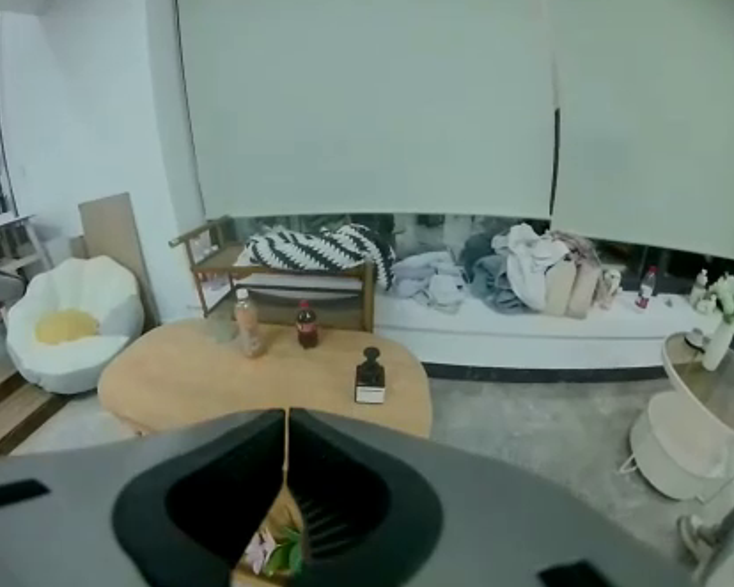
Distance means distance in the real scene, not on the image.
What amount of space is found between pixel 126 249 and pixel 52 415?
3.600ft

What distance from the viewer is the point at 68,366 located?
2.479 ft

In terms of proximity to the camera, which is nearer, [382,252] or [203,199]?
[382,252]

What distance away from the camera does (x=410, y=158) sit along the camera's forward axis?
108.7 cm

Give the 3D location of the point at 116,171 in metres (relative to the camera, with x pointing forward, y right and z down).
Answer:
(0.979, -1.361, -0.707)

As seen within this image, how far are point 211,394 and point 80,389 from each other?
1078 millimetres

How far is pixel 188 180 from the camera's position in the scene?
1.13m

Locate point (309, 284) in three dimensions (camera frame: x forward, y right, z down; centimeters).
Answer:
(123.4, -26.7, -4.1)

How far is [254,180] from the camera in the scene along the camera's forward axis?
1.17 meters

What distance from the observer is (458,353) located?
1.28m

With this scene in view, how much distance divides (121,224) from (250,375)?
135.8 cm

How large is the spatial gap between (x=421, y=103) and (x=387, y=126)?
6.60 inches

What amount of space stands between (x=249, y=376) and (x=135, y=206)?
49.25 inches

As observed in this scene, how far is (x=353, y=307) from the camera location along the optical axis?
1077 mm

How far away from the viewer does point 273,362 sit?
0.74 meters

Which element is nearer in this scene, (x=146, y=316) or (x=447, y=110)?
(x=447, y=110)

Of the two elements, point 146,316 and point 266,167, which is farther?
point 146,316

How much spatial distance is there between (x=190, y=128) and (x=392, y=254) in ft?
4.05

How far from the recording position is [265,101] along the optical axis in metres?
1.00

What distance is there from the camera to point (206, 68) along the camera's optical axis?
0.91m

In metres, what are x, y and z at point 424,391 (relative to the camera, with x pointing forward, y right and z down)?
(0.685, 0.153, 0.246)
